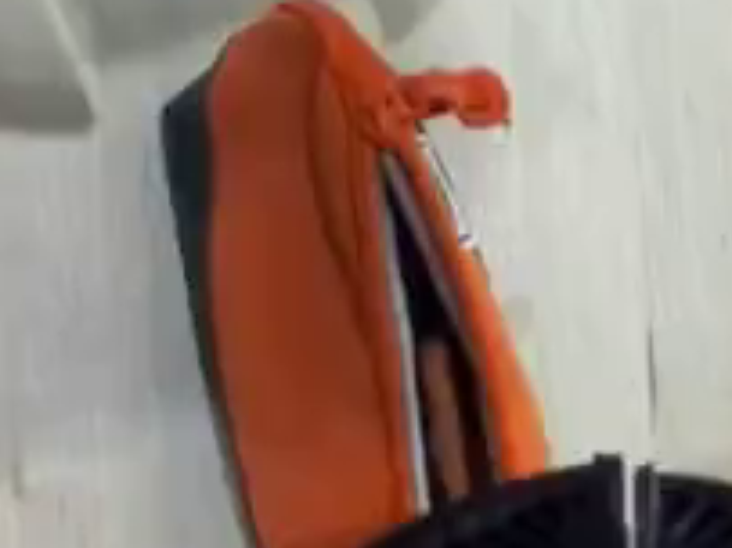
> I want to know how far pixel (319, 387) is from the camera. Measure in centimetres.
36.9 centimetres.
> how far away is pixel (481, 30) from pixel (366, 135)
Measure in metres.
0.130 metres.
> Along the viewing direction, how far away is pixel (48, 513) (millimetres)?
410 millimetres.
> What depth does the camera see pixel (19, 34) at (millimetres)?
426 millimetres.
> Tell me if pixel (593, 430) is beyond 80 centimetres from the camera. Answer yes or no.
No.
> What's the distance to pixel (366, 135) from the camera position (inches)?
13.8 inches.
